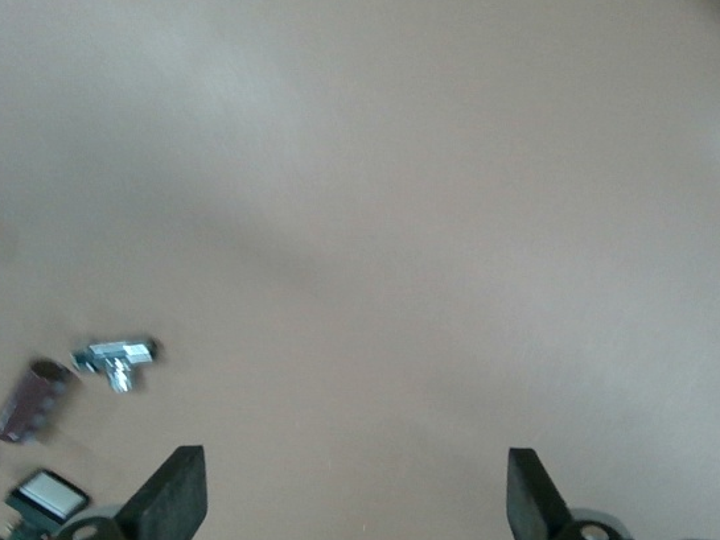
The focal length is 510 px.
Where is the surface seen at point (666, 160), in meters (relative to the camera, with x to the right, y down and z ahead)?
(0.235, -0.084, 0.379)

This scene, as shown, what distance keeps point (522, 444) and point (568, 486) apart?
5.2 cm

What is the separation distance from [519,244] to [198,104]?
0.886 ft

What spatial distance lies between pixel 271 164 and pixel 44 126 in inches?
7.12

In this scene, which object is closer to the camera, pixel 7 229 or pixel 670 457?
pixel 670 457

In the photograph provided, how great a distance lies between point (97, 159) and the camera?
411mm

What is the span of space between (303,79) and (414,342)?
0.721ft

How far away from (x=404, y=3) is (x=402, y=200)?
14.8cm

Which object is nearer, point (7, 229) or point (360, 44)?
point (360, 44)

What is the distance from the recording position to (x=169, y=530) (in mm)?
127

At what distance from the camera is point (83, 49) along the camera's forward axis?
40.8 cm

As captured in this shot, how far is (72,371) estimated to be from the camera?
0.422m

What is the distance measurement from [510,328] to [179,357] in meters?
0.264

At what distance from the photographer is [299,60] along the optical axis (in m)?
0.396

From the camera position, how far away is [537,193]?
0.388 meters

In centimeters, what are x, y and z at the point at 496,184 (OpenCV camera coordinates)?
(10.5, -6.6, 39.0)

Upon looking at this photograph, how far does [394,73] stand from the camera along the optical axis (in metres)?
0.391

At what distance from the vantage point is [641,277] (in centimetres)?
38.5

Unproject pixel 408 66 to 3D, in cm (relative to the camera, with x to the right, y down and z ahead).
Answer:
(3.7, -15.4, 39.0)

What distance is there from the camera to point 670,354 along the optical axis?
0.386m
